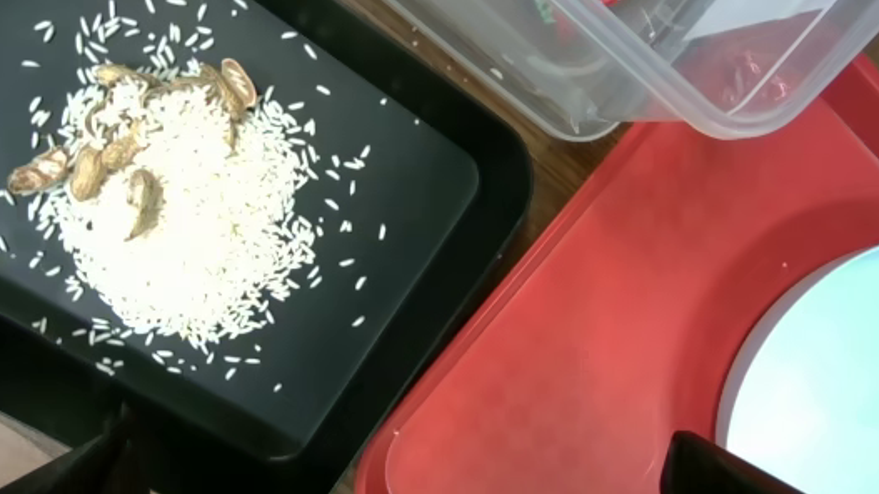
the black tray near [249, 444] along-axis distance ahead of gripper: 11.4 cm
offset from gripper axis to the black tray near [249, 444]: 7.0 cm to the left, then 10.7 cm down
